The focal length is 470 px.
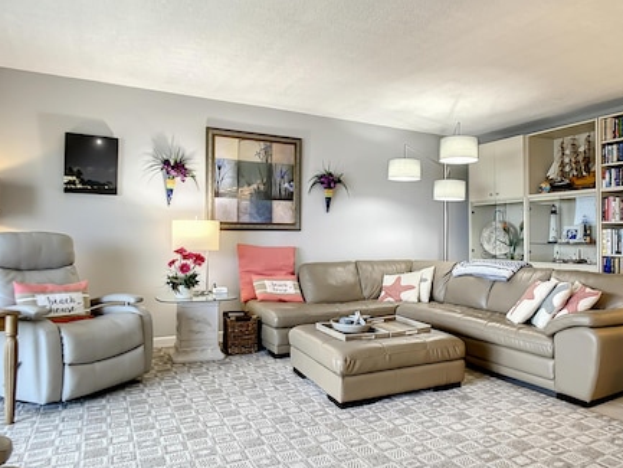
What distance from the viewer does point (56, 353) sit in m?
3.13

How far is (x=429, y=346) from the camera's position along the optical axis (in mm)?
3195

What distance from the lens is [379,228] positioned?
19.8ft

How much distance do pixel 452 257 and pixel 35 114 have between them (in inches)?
198

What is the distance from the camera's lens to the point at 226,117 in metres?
5.24

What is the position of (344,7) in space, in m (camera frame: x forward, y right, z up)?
(2.97, 0.22, 1.40)

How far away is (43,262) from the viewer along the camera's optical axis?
12.9 feet

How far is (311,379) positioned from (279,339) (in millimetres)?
901

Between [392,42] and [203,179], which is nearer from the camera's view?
[392,42]

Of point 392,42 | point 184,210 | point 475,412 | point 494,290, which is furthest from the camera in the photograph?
point 184,210

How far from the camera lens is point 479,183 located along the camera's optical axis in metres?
6.15

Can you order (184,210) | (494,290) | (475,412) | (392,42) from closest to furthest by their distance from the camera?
(475,412) < (392,42) < (494,290) < (184,210)

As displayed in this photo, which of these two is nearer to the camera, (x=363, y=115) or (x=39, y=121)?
(x=39, y=121)

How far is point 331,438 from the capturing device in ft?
8.37

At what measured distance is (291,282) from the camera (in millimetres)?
5040

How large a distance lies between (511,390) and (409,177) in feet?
8.43

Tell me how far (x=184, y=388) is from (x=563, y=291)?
9.61ft

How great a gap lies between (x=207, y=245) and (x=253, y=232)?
3.06 ft

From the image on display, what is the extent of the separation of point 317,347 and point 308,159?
2.85m

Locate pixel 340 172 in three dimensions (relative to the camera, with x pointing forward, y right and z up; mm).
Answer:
(5771, 371, 752)

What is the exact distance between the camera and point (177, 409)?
3.09 meters

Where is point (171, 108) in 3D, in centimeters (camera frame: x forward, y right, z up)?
(502, -138, 126)
